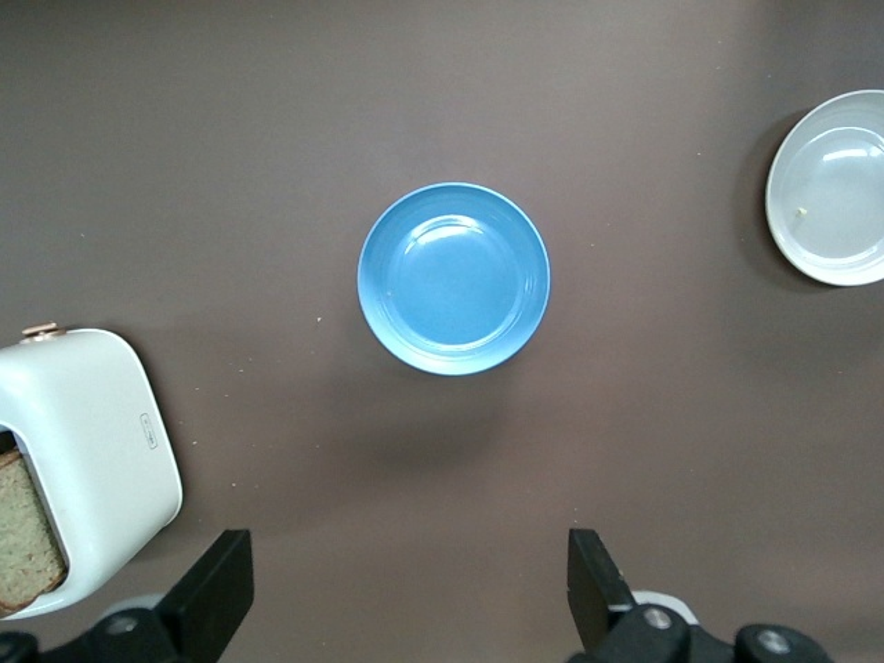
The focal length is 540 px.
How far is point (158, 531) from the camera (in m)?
0.553
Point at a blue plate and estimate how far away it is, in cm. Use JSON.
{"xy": [452, 279], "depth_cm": 57.0}
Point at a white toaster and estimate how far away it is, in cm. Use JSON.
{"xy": [78, 404], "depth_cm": 45.9}
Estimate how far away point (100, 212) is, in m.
0.552
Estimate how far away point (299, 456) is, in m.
0.603
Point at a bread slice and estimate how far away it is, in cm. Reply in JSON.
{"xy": [32, 562], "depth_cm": 42.0}
